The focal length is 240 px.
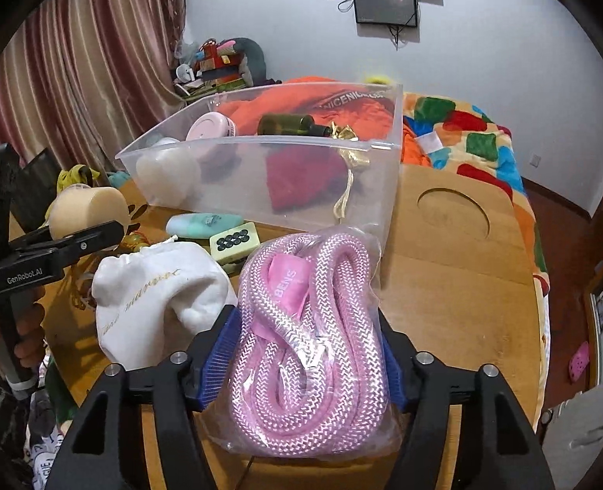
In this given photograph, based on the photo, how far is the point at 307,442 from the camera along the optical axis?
0.191 feet

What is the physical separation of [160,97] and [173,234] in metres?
1.942

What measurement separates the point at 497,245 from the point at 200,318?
0.694 ft

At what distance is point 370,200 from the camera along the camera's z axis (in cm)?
12.0

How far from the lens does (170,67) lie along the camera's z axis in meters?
1.365

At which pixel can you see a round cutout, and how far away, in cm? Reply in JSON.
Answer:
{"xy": [453, 218], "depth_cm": 17.0}

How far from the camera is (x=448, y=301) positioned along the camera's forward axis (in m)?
0.126

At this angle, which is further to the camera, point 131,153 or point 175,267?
point 131,153

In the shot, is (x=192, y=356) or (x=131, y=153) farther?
(x=131, y=153)

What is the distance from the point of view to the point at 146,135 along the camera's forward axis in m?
0.206

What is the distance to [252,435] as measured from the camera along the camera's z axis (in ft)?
0.205

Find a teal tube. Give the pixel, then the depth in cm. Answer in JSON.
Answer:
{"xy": [205, 225], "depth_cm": 17.2}

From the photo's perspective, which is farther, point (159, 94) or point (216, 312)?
point (159, 94)

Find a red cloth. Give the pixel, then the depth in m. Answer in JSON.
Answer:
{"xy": [300, 176], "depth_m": 0.128}

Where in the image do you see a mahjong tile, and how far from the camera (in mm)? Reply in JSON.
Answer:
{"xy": [235, 242], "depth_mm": 152}

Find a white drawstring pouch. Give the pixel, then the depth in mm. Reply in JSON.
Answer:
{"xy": [156, 300], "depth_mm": 92}

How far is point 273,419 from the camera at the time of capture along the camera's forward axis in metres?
0.066

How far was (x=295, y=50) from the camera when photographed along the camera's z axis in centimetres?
134.4

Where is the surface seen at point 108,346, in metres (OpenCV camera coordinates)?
(-0.094, 0.049, 0.081)

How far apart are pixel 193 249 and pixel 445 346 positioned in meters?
0.155

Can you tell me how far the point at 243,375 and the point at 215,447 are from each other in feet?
0.188

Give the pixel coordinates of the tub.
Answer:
(90,211)

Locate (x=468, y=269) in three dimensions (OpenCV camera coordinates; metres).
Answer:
(0.116, 0.016, 0.137)
